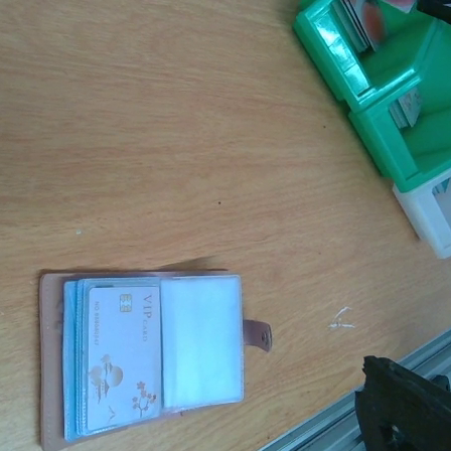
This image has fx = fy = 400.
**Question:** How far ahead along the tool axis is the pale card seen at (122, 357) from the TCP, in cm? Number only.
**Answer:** 12.2

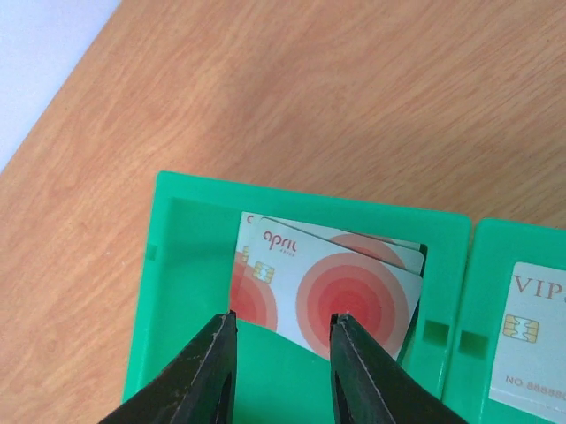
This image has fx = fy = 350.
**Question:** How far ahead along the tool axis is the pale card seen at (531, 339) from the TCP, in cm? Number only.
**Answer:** 3.0

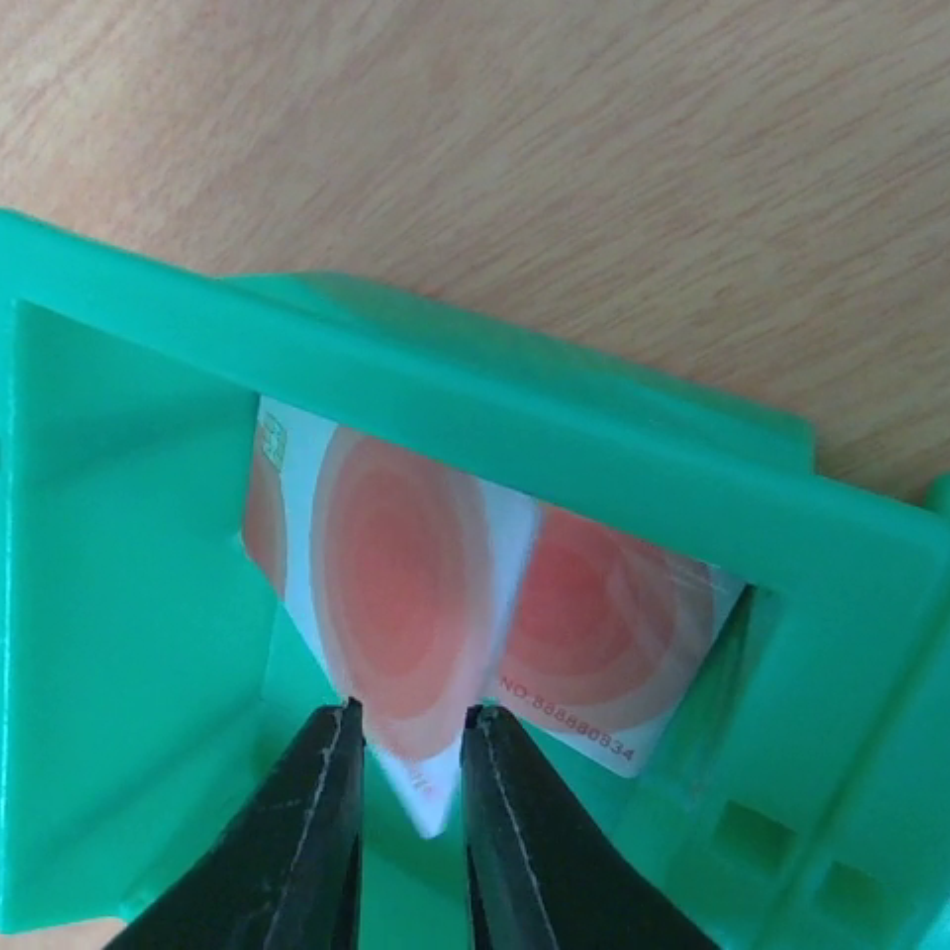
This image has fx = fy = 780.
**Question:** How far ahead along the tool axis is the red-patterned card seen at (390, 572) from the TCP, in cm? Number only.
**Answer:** 4.5

